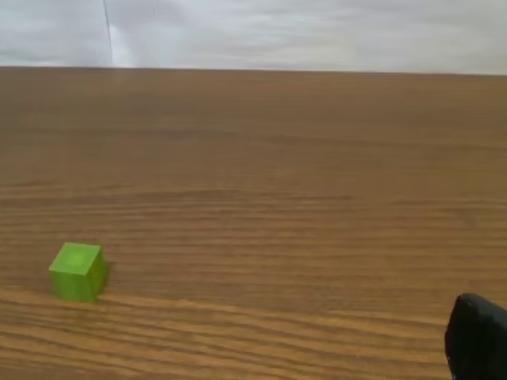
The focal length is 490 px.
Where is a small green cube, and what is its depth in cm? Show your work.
Position in the image: (77, 266)
Edge pixels: (49, 268), (105, 275)
Size in the image = sqrt((105 - 49)^2 + (275 - 268)^2) = 56 px
True size ≈ 3.6 cm
Distance from the camera = focal length * true size / size in the image = 490 * 3.6 / 56 = 31.5 cm
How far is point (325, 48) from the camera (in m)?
0.61
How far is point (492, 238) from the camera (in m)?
0.36
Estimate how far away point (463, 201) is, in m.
0.40
